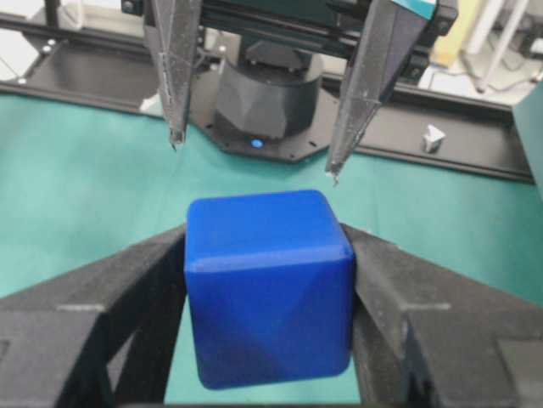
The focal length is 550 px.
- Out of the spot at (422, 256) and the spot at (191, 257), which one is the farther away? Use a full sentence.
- Of the spot at (422, 256) and the spot at (191, 257), the one sitting further away is the spot at (422, 256).
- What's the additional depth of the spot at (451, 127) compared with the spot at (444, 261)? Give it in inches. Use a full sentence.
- The depth offset of the spot at (451, 127) relative to the spot at (444, 261) is 5.7 inches.
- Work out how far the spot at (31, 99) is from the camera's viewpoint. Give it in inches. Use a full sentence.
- In this image, the depth of the spot at (31, 99) is roughly 24.7 inches.
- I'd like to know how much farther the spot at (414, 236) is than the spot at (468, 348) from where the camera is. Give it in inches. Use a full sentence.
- Relative to the camera, the spot at (414, 236) is deeper than the spot at (468, 348) by 20.4 inches.
